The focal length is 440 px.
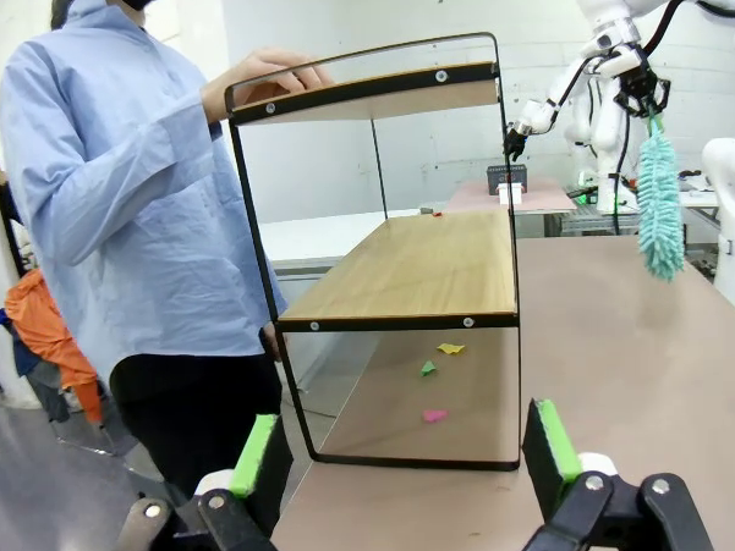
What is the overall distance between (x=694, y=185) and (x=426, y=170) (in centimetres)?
212.7

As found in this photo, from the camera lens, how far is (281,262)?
4.115ft

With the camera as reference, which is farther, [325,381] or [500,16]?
[500,16]

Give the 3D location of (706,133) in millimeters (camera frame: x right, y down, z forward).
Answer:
(2782, -1191, 2755)

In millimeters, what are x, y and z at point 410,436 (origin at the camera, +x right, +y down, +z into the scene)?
(45, 168, 440)

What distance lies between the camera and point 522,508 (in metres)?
0.318

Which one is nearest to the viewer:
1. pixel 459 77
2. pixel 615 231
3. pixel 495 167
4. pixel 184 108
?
pixel 459 77

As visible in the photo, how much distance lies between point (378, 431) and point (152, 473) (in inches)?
44.00

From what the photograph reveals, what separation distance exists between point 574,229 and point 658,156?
1.372 metres

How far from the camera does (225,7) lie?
1.732 meters

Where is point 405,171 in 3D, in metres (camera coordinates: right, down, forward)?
(0.315, -0.867, 3.622)

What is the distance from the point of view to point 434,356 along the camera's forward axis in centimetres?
59.8

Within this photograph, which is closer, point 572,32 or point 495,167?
point 495,167

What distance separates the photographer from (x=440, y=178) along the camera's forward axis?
3572 millimetres

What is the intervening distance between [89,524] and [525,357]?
184.9 centimetres

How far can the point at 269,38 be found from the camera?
2.128 m

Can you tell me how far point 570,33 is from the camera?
9.281 feet

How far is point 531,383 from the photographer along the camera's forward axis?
494mm

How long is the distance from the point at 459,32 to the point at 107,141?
3.310 m

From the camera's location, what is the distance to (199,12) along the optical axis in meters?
1.724

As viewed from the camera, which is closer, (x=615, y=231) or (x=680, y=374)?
(x=680, y=374)

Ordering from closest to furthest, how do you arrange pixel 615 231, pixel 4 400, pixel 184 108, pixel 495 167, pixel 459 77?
pixel 459 77 → pixel 184 108 → pixel 615 231 → pixel 495 167 → pixel 4 400

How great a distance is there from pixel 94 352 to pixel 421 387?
45.9 cm
